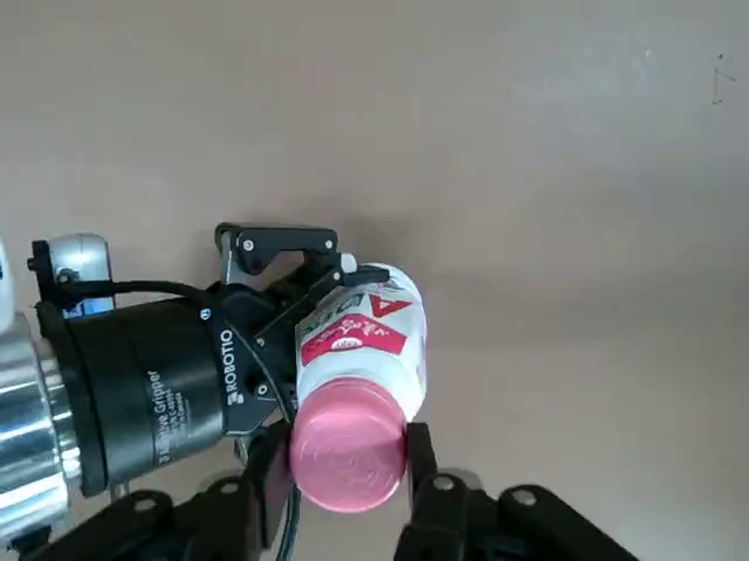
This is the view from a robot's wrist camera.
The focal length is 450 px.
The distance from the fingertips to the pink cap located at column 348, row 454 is 1.4 cm.
